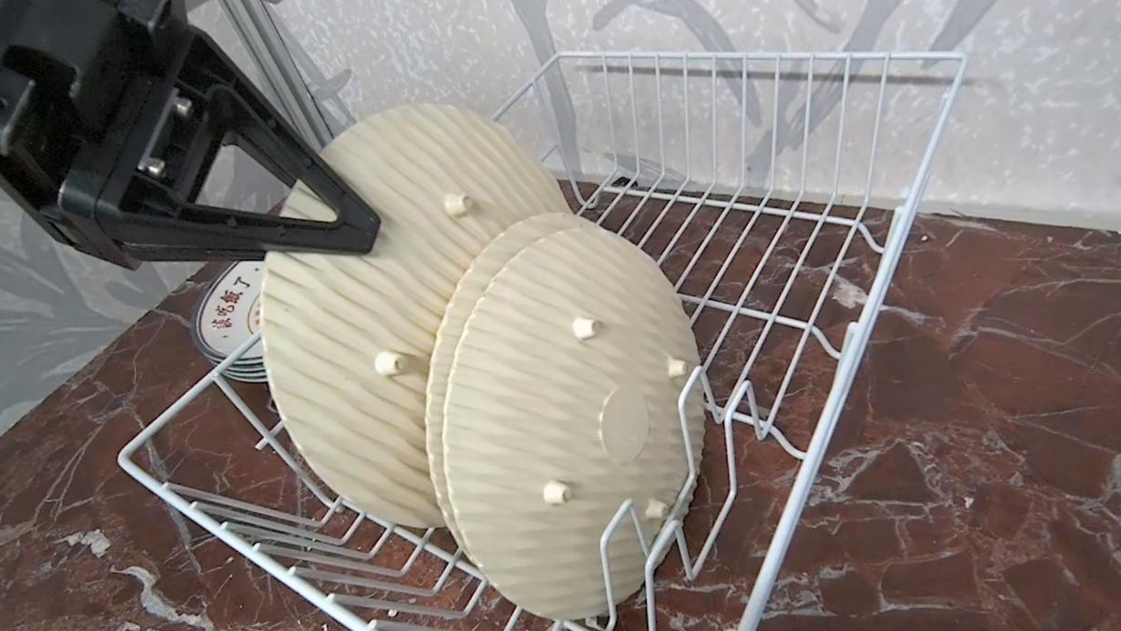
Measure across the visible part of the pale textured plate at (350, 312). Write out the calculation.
True span ≈ 16.1 cm
Edges: (320, 476), (465, 111)
Span in pixels = √((465 - 320)² + (476 - 111)²) = 393 px
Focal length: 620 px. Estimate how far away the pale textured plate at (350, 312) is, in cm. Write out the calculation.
Distance = focal length · true span / span in pixels = 620 · 16.1 / 393 = 25.4 cm
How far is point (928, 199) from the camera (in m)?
0.527
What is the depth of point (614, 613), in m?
0.303
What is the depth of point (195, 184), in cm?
21.3
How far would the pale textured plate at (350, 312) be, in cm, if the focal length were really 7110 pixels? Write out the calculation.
Distance = focal length · true span / span in pixels = 7110 · 16.1 / 393 = 291.3 cm
